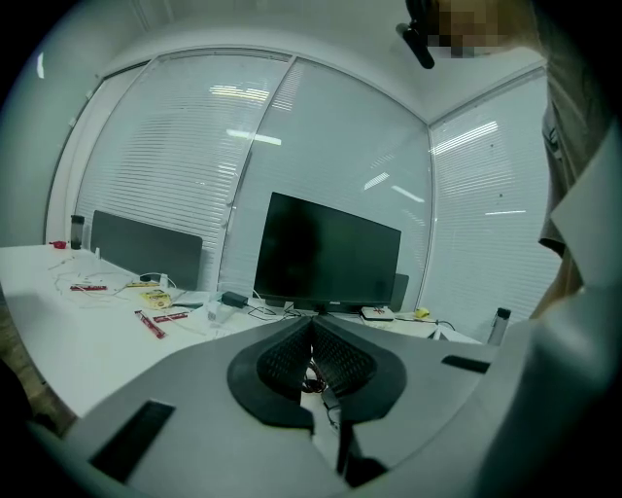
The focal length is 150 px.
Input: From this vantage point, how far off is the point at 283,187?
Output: Around 64.0 cm
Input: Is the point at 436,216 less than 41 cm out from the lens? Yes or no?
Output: No
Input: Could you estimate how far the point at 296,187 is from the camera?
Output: Around 65.6 cm
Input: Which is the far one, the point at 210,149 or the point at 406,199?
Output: The point at 406,199
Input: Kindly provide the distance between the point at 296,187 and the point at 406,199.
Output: Around 71.7 cm
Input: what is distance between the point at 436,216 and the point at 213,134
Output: Around 149.8 cm
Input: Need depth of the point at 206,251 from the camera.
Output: Around 56.0 cm
